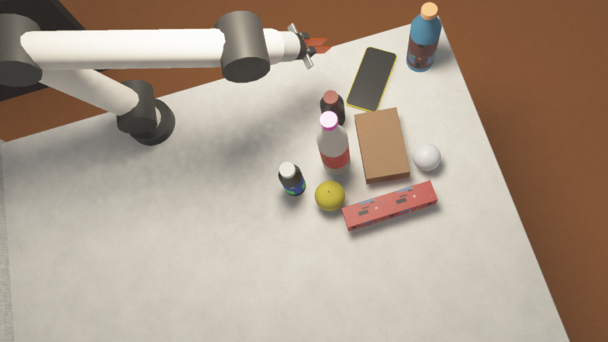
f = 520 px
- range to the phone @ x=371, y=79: 115 centimetres
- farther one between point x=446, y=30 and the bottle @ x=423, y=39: point x=446, y=30
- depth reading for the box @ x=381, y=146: 106 centimetres
